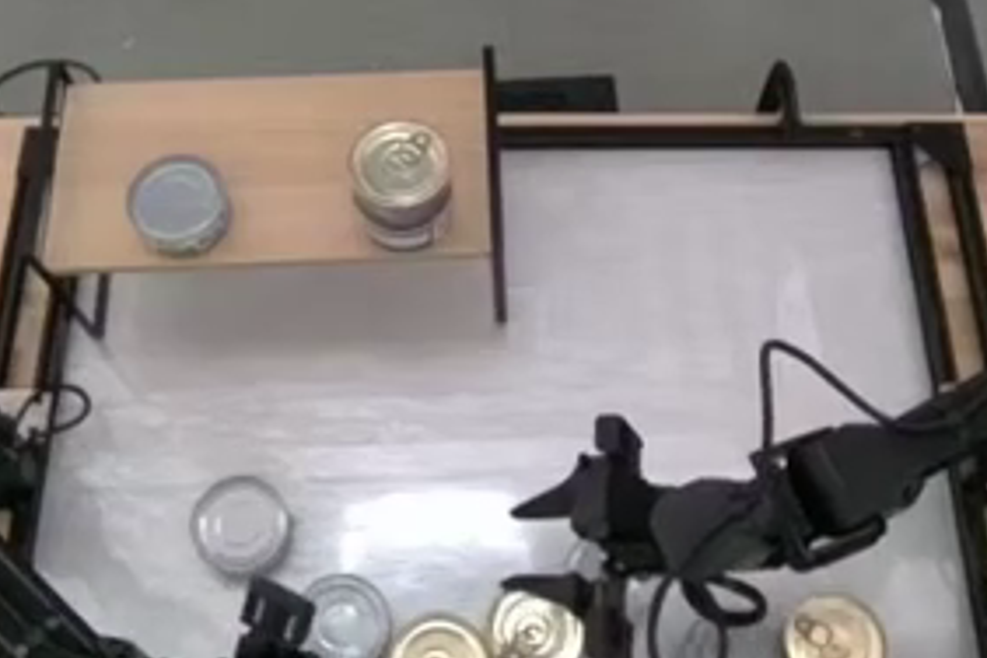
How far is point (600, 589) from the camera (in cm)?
79.6
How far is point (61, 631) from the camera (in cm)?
67.1
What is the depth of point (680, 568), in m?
0.780
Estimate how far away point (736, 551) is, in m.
0.684
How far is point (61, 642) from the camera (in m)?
0.671
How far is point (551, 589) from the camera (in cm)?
80.9
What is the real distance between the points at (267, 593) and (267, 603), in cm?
0.8
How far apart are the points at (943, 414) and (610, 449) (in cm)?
23.5
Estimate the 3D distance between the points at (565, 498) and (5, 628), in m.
0.399
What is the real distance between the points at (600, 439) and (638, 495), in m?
0.075
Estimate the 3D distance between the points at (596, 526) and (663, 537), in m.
0.058
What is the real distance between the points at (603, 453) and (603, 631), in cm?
13.3
